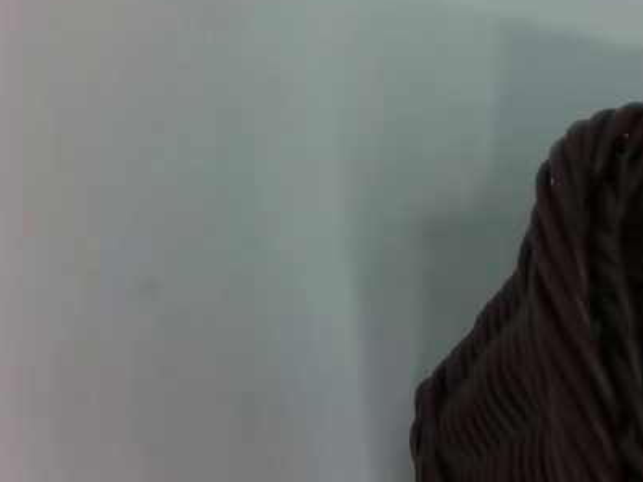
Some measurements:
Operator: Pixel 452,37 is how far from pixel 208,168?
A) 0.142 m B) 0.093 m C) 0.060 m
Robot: B
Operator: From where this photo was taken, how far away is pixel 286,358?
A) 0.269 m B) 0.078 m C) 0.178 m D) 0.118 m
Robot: A
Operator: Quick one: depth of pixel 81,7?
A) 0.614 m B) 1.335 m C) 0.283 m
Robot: C
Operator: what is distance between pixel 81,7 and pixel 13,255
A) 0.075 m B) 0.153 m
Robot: A
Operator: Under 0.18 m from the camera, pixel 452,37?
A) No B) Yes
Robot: A
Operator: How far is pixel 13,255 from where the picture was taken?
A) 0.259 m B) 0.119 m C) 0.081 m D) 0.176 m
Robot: A
